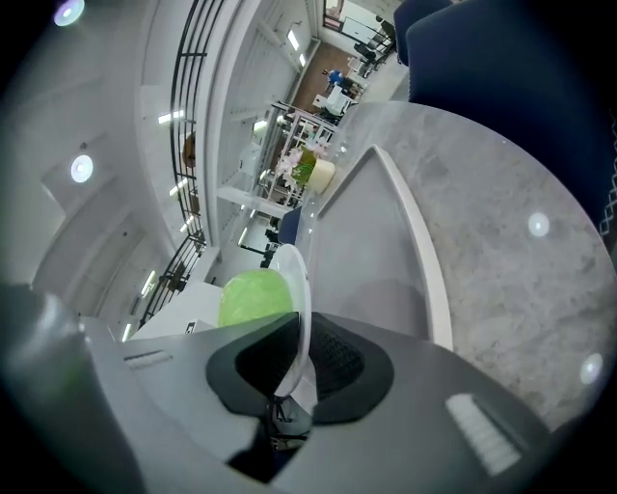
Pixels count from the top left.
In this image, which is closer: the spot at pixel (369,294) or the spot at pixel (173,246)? The spot at pixel (369,294)
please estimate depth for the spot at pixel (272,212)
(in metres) 3.42 metres
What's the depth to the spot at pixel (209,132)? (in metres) 2.03 metres
